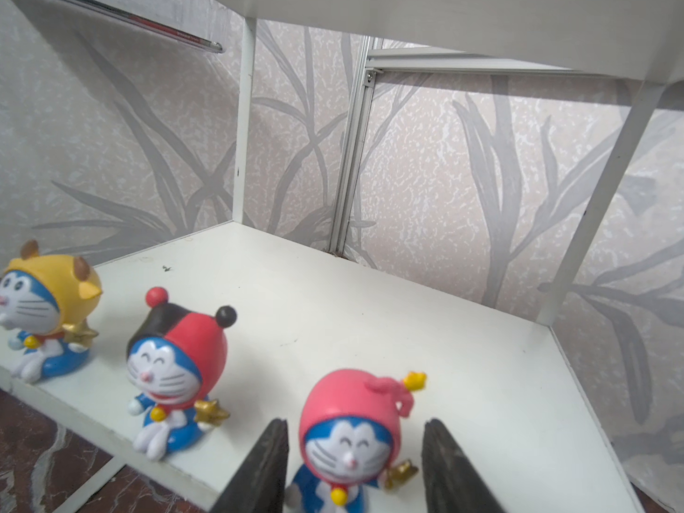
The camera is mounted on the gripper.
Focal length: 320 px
| finger-to-red-and-black toy near (179, 358) gap (millimeters) | 54 |
| the yellow-headed toy near (47, 301) relative offset (hand frame) (millimeters) | left by 105 / up by 24 / forward by 31 |
